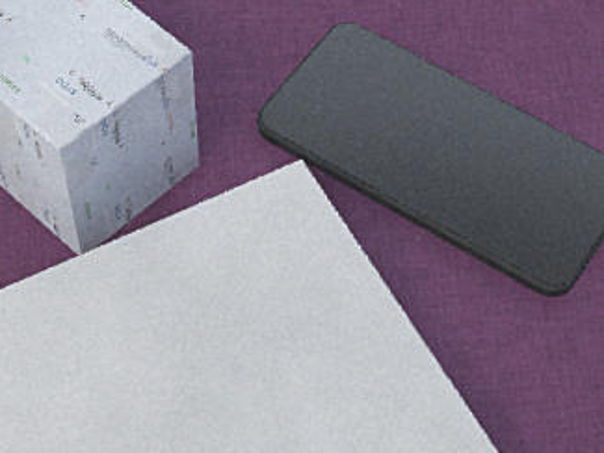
From where the picture was taken, the phone seen at (448, 156) is about 59.3 centimeters away.
Measured in 3D, the distance from the phone seen at (448, 156) to point (266, 95) is 8.7 centimeters.
From the box seen at (28, 64) to point (500, 268) it is 20.4 centimeters.
Relative to the camera, the box seen at (28, 64) sits at a depth of 52.7 centimeters.
The real-world distance between point (80, 192) and point (428, 91) is approximately 16.6 centimeters.
The depth of point (428, 91) is 61.2 centimeters.
